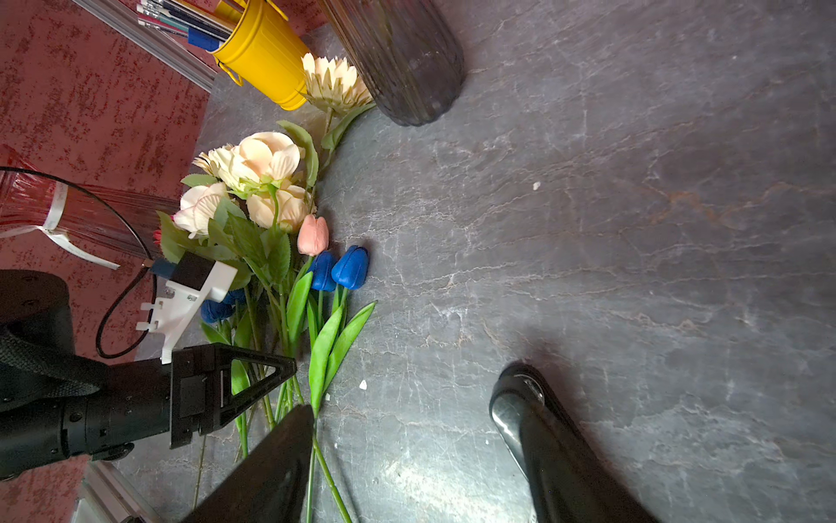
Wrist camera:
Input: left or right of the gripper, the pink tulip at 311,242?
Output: left
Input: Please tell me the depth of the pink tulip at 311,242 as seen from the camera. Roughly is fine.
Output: 0.34 m
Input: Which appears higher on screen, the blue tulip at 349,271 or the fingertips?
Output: the blue tulip at 349,271
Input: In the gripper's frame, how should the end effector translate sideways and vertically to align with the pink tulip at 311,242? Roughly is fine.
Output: left: 0.12 m; down: 0.05 m
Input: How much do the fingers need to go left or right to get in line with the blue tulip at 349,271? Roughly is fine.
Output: left: 0.07 m
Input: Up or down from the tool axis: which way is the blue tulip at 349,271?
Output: down
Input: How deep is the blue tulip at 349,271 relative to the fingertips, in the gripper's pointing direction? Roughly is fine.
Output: 0.20 m
